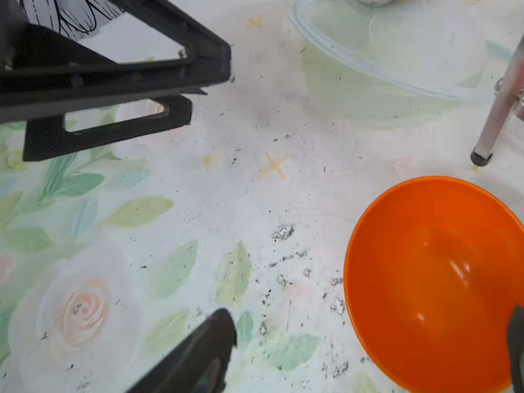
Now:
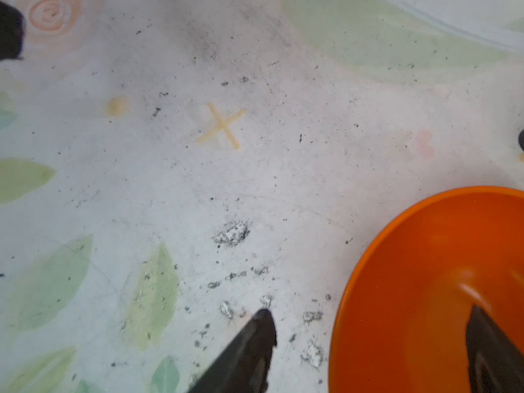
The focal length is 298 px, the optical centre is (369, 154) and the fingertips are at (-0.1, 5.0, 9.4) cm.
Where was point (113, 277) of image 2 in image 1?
[211, 264]
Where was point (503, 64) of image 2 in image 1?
[458, 109]
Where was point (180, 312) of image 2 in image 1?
[252, 283]
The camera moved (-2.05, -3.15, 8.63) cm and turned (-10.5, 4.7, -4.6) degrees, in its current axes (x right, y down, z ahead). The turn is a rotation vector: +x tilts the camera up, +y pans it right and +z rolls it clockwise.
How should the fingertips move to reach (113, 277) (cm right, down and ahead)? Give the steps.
Same point in image 1: (211, 264)
Lens distortion: small
Without the rotation = (211, 264) rotated by (10.5, -4.7, 4.6) degrees = (180, 195)
Shift in y = 195 - 277 = -82 px
Pixels from centre = 195 - 154 = 41 px
Depth = (focal length · move down - pixels from centre · move ahead) / shift = (298 · (-3.15) - 41 · 8.63) / (-82) = (-938.7 - 353.83) / (-82) = -1292.53 / (-82) = 15.8 cm
Right of the camera ≈ -13.6 cm
Down from the camera ≈ 6.1 cm
From the fingertips = (right, down, depth) - fingertips = (-13.6, 6.1, 15.8) - (-0.1, 5.0, 9.4) = (-13.5, 1.1, 6.4) cm
Between the fingers? no
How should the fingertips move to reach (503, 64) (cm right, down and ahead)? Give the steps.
Same point in image 1: (458, 109)
Lens distortion: small
Without the rotation = (458, 109) rotated by (10.5, -4.7, 4.6) degrees = (441, 59)
Shift in x = 441 - 503 = -62 px
Pixels from centre = 441 - 369 = 72 px
Depth = (focal length · move right - pixels from centre · move ahead) / shift = (298 · (-2.05) - 72 · 8.63) / (-62) = (-610.9 - 621.36) / (-62) = -1232.26 / (-62) = 19.9 cm
Right of the camera ≈ 9.0 cm
Down from the camera ≈ -5.6 cm
From the fingertips = (right, down, depth) - fingertips = (9.0, -5.6, 19.9) - (-0.1, 5.0, 9.4) = (9.1, -10.6, 10.5) cm
Between the fingers? no
